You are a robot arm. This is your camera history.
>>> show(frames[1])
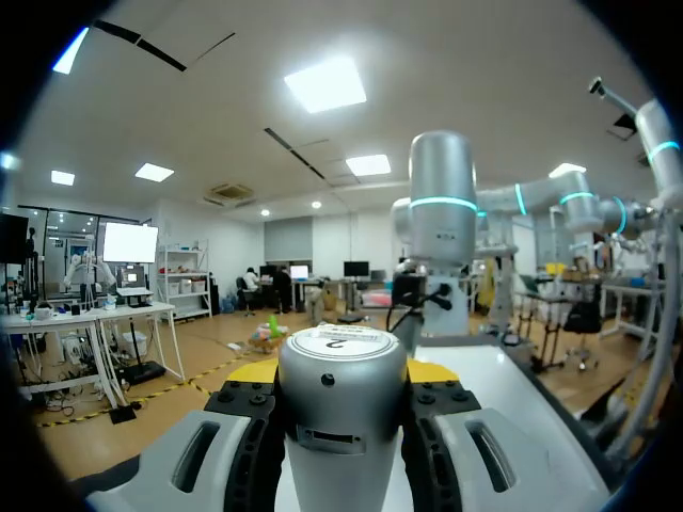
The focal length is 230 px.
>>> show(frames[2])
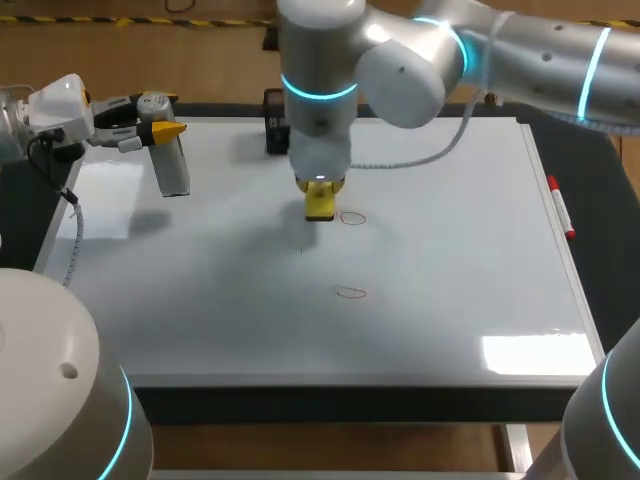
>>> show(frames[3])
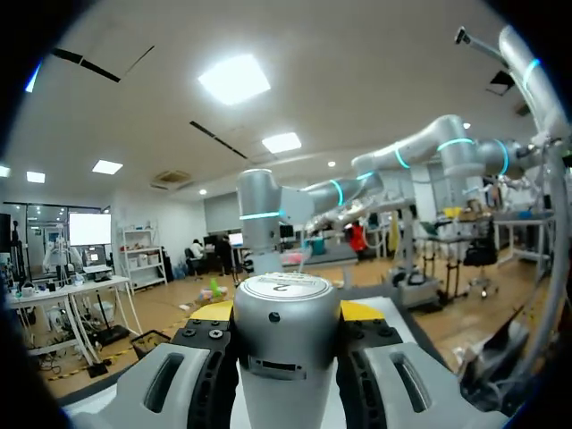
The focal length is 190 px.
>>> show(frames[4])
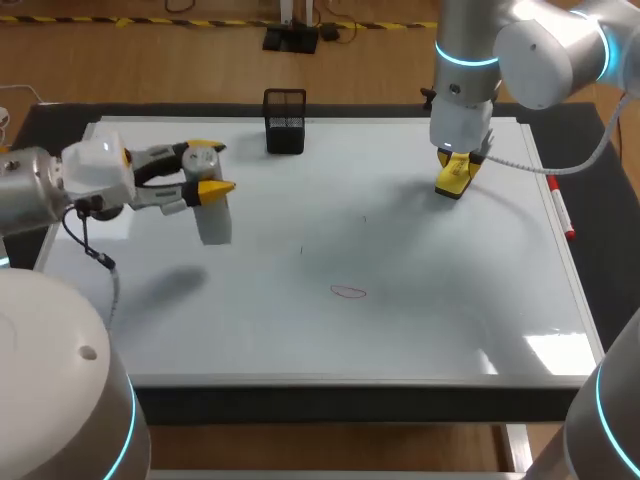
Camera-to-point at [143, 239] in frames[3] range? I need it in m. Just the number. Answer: 3.92
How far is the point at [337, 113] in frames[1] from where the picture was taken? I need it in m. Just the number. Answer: 2.01
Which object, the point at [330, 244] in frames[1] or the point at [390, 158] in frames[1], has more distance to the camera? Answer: point at [330, 244] in frames[1]
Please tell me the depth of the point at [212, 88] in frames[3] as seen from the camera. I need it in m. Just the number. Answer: 1.48
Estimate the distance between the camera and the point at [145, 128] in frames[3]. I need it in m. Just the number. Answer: 1.79
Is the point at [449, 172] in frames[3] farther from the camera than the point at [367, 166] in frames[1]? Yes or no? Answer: No
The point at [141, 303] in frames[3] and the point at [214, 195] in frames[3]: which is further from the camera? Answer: point at [214, 195] in frames[3]
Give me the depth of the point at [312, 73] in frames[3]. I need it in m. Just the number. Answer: 1.60
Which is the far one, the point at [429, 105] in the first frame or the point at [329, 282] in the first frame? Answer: point at [329, 282] in the first frame
